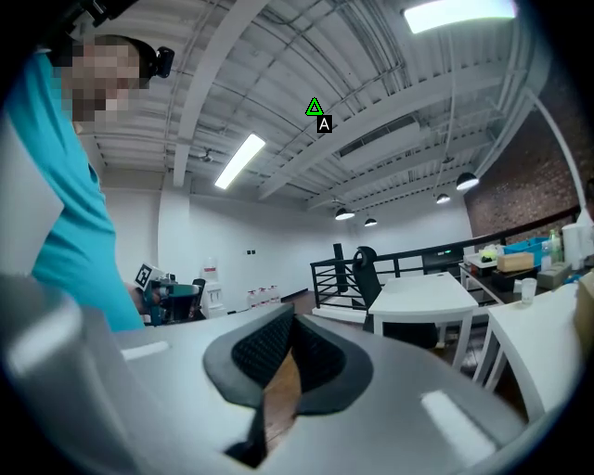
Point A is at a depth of 1.61 metres.
